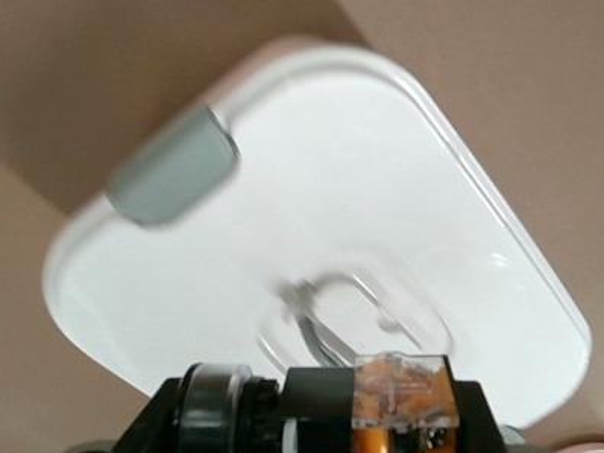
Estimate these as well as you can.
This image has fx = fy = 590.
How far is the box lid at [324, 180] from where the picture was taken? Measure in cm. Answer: It's about 29.9 cm away.
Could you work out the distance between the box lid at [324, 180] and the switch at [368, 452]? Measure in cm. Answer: Somewhere around 18.3 cm.
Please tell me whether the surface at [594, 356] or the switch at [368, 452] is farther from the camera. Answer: The surface at [594, 356] is the farther one.
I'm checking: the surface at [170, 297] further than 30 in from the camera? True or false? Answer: false
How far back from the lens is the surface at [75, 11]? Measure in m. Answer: About 0.389 m from the camera.
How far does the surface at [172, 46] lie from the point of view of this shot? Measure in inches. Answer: Estimated at 16.0 in.
